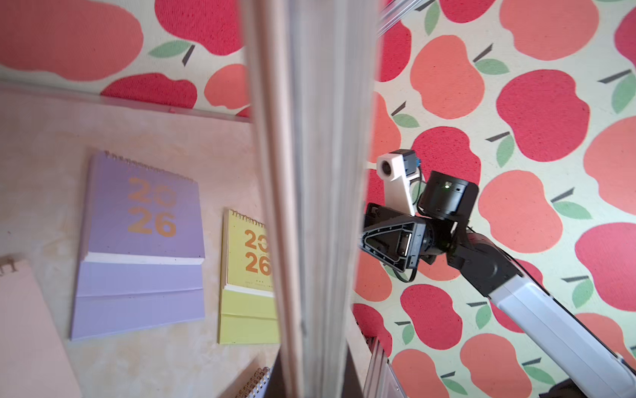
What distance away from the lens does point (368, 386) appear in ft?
2.135

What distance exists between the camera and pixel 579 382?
12.97 inches

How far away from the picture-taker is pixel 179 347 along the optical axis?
32.1cm

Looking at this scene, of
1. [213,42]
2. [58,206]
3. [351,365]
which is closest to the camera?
[351,365]

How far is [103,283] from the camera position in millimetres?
279

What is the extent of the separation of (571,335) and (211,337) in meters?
0.464

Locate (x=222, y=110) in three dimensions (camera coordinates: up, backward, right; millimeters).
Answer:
(214, -641, -249)

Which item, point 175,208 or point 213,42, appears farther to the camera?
point 213,42

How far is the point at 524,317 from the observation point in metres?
0.335

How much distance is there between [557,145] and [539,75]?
146mm

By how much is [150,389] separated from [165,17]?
1.486ft

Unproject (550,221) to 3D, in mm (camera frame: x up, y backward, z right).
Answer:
(-48, -599, 521)

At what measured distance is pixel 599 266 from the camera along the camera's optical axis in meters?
0.583

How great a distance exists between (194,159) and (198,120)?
10.2 cm

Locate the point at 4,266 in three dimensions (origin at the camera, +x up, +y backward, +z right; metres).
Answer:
(-0.058, -0.215, -0.286)

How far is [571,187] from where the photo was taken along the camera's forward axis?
0.576 m

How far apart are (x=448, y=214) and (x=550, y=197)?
16.00 inches

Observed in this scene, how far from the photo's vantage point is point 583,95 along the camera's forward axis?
54.3cm

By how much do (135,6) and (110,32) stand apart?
4.9cm

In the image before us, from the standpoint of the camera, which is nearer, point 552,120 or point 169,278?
point 169,278

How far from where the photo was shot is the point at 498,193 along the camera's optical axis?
62.6 cm

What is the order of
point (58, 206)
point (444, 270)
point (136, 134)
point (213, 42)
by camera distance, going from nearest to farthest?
point (58, 206) → point (136, 134) → point (213, 42) → point (444, 270)

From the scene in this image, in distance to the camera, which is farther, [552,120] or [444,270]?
[444,270]
